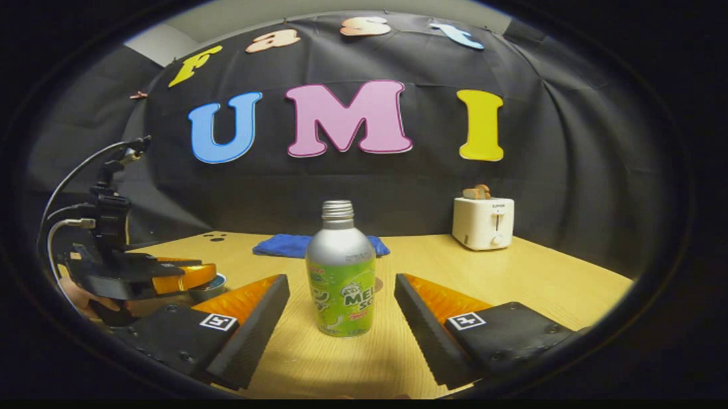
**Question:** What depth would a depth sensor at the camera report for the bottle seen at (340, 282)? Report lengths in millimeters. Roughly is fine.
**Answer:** approximately 169 mm

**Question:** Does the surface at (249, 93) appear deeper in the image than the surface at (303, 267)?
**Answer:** yes

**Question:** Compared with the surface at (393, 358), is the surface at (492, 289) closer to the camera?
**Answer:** no

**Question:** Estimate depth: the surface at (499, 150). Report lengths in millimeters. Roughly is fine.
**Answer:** approximately 569 mm

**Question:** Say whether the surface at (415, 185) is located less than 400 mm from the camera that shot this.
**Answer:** no

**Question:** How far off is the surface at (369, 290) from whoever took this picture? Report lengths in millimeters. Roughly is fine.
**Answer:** approximately 187 mm

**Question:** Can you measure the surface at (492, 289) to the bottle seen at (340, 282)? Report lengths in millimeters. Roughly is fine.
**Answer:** approximately 287 mm

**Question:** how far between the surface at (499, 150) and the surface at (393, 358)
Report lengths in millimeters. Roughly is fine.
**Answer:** approximately 690 mm

